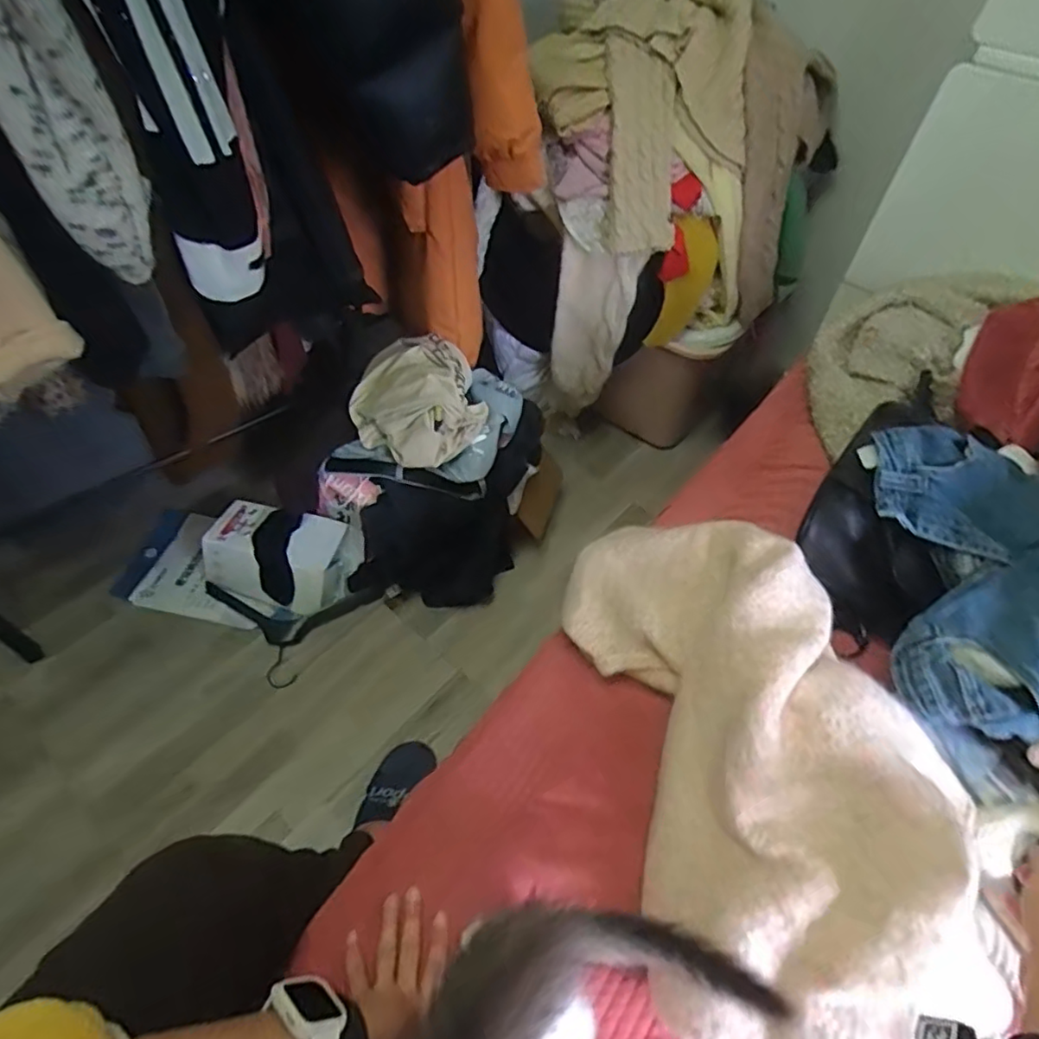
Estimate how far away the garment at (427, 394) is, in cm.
114.0
